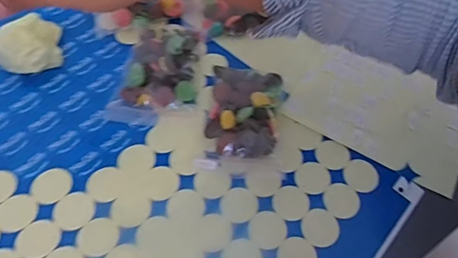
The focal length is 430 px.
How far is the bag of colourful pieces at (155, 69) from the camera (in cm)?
40.9
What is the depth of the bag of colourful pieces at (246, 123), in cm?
38.6
